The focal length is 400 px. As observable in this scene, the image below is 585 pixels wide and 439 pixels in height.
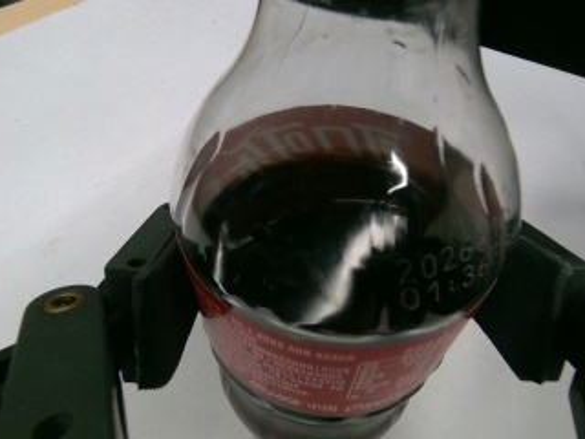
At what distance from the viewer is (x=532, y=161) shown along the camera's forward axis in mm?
280

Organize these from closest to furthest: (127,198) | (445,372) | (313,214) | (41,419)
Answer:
(41,419) → (313,214) → (445,372) → (127,198)

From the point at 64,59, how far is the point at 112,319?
0.32 m

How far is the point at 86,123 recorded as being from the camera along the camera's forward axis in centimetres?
27.1

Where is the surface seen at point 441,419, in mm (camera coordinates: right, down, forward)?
(64, 86, 167)

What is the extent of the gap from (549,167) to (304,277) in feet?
0.93

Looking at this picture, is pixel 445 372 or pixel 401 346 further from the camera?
pixel 445 372

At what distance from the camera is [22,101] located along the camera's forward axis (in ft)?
0.92

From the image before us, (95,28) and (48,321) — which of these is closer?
(48,321)

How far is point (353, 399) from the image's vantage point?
7.6cm

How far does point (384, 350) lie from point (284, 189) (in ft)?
0.11

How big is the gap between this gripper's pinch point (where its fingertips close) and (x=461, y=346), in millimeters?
117

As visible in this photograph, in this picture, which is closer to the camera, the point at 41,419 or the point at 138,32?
the point at 41,419

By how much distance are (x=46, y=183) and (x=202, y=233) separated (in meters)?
0.21

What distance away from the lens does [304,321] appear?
2.56 inches

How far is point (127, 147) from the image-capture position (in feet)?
0.85

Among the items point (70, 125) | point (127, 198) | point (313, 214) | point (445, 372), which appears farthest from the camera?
point (70, 125)

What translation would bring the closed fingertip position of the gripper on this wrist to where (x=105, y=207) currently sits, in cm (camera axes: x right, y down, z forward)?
(-11.9, -1.3, 11.5)

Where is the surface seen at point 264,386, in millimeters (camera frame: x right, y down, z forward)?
(-6, 34, 80)

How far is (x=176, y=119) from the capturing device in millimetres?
283

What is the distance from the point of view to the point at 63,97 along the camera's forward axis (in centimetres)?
28.6

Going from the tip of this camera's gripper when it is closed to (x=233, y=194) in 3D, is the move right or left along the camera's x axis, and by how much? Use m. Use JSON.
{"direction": "left", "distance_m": 0.023}

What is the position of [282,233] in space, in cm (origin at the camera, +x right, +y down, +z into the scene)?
(-0.2, 0.2, 7.0)

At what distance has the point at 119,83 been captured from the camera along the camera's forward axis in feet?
1.00

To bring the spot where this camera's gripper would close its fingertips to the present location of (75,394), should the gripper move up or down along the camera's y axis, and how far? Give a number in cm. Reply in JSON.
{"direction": "down", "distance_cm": 1.7}

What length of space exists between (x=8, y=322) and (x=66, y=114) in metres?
0.15
